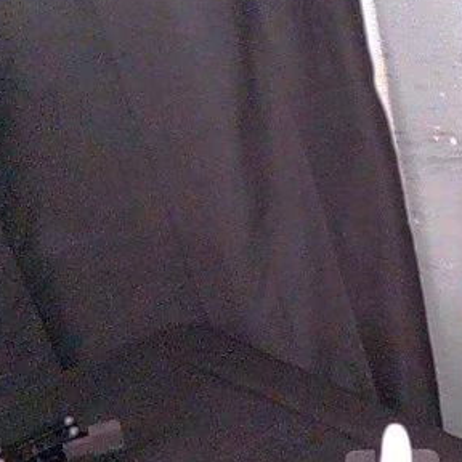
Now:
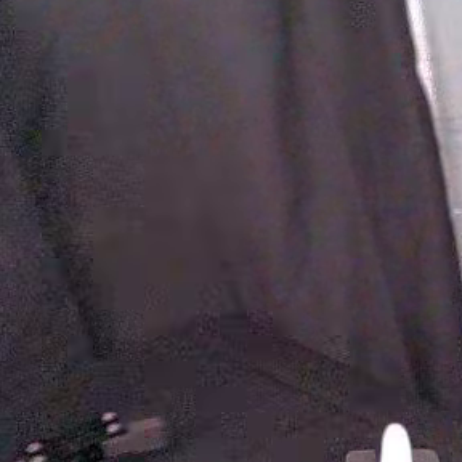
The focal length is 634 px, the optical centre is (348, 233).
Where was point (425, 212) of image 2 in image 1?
[385, 222]
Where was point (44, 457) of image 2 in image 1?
[6, 461]
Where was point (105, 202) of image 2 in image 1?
[68, 214]
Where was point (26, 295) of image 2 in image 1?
out of view
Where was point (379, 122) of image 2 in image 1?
[339, 135]
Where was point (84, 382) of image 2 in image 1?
[47, 392]
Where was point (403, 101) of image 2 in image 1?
[362, 115]
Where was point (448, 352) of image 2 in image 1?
[408, 357]
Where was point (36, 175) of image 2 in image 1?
out of view
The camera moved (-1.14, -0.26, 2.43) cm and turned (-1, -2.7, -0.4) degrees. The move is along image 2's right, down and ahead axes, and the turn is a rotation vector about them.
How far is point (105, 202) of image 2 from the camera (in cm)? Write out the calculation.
Match in image 1: (68, 214)
Lens distortion: small
Without the rotation = (68, 214) rotated by (1, 2.7, 0.4) degrees = (103, 202)
Shift in x = 103 - 105 = -2 px, too small to triangulate
Depth by eye ~ 74.2 cm
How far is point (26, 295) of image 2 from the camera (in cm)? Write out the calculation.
Match in image 1: out of view, so can't triangulate
Depth by eye ~ 71.2 cm
